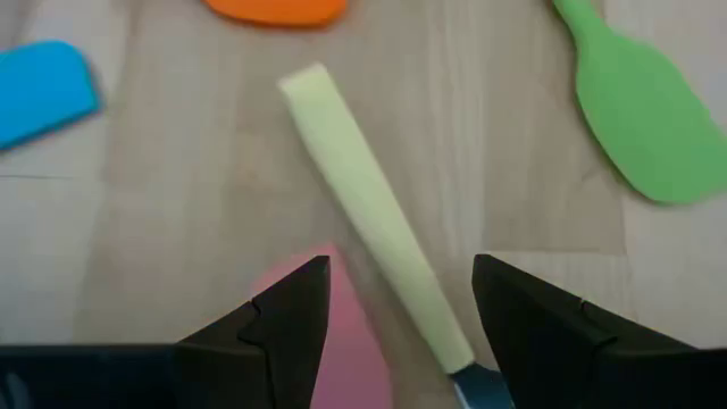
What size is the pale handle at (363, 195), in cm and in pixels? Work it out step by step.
Physical span ≈ 11.7 cm
Edges: (297, 72), (458, 371)
Span in pixels = sqrt((458 - 297)^2 + (371 - 72)^2) = 340 px
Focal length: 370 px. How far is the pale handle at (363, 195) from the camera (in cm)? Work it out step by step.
Distance = focal length * physical span / span in pixels = 370 * 11.7 / 340 = 12.7 cm
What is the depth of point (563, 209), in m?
0.127
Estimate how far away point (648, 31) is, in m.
0.140
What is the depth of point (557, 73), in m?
0.138
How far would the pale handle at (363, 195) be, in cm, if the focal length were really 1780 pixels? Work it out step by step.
Distance = focal length * physical span / span in pixels = 1780 * 11.7 / 340 = 61.3 cm
